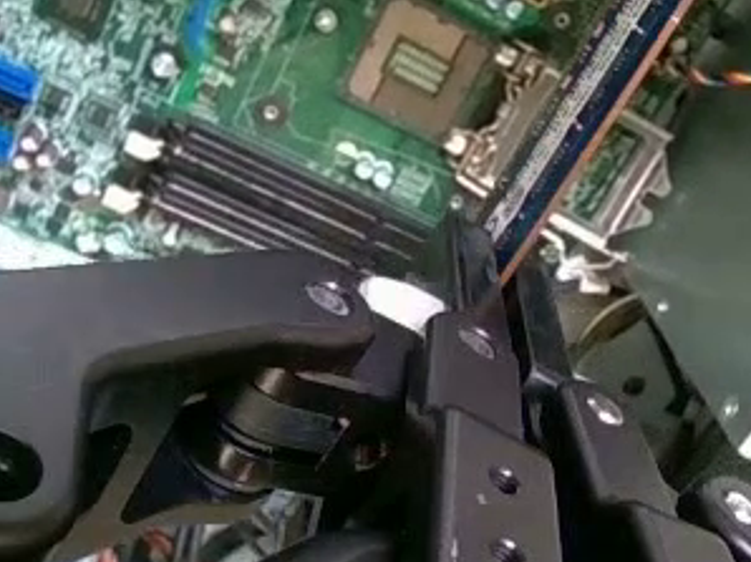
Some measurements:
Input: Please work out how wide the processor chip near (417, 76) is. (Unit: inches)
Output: 1.7in
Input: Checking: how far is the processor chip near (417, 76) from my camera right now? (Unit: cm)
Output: 34.8cm
